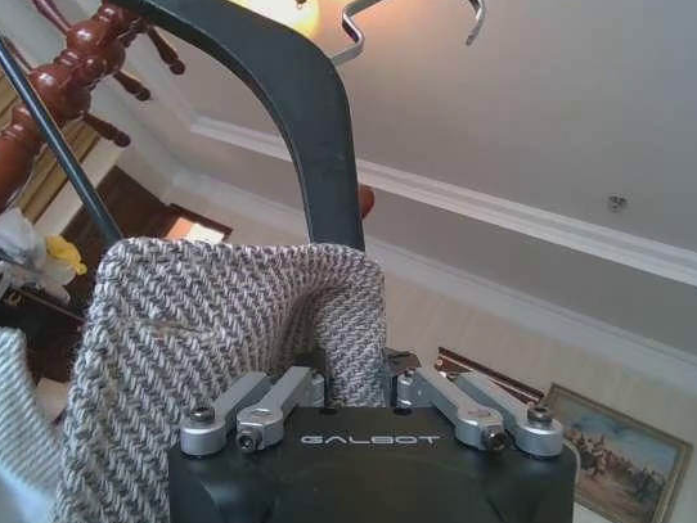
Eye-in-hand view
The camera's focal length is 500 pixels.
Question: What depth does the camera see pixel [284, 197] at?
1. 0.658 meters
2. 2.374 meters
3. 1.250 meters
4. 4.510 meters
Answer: 4

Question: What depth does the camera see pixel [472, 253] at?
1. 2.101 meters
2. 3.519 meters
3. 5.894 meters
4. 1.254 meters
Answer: 2

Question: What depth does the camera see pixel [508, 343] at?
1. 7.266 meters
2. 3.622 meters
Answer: 2

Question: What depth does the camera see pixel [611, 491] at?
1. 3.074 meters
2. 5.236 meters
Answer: 1

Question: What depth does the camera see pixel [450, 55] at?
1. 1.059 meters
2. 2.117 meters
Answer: 2

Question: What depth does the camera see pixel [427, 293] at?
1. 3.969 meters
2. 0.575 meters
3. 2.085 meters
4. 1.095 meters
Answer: 1

